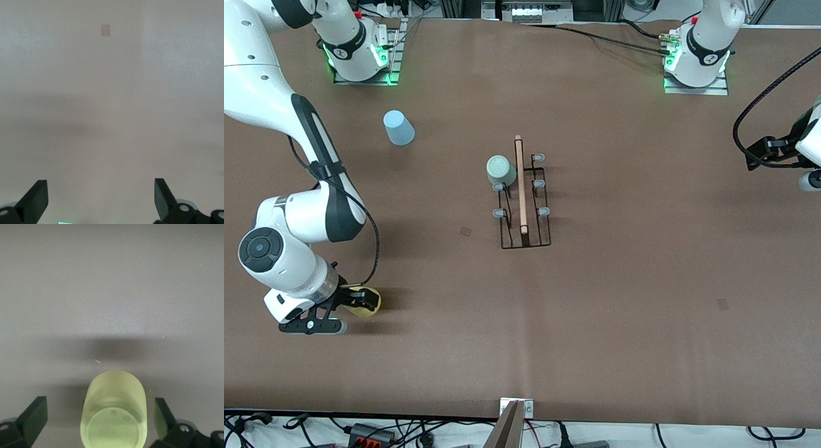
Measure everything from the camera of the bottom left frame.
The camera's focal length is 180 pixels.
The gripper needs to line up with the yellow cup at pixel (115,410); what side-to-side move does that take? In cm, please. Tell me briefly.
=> Something like 1.1 cm to the right.
